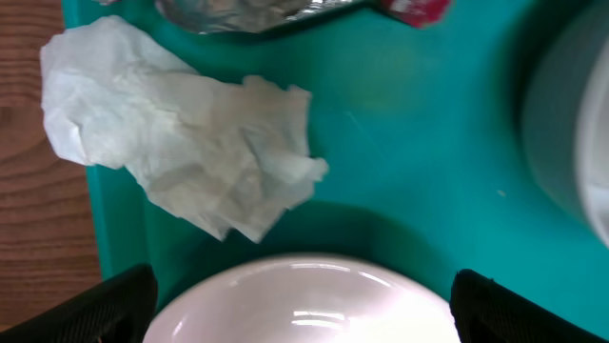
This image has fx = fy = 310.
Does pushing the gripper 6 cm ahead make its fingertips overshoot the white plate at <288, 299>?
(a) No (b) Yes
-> b
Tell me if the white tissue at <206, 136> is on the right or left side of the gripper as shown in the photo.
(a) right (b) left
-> b
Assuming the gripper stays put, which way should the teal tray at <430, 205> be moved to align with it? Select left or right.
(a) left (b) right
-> a
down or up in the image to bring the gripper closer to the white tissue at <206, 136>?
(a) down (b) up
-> b
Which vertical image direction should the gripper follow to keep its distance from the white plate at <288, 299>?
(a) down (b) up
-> b
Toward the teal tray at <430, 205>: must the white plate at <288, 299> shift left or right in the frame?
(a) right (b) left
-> a
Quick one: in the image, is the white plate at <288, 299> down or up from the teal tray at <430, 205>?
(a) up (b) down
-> b
